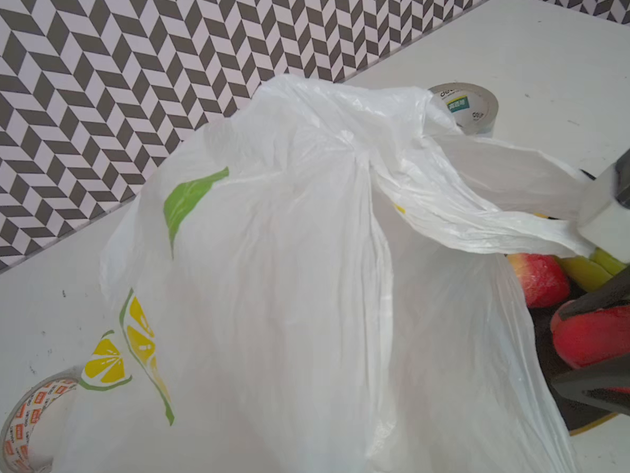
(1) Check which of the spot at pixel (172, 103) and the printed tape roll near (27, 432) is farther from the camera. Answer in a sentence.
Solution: It's the spot at pixel (172, 103).
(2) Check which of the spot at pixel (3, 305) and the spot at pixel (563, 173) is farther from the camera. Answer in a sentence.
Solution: It's the spot at pixel (3, 305).
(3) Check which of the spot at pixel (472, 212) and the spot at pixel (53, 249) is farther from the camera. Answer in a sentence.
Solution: It's the spot at pixel (53, 249).
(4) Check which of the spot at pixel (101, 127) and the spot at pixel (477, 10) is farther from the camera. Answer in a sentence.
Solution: It's the spot at pixel (477, 10).
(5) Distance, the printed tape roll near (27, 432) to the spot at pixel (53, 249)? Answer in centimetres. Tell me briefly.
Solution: Just about 24.8 centimeters.
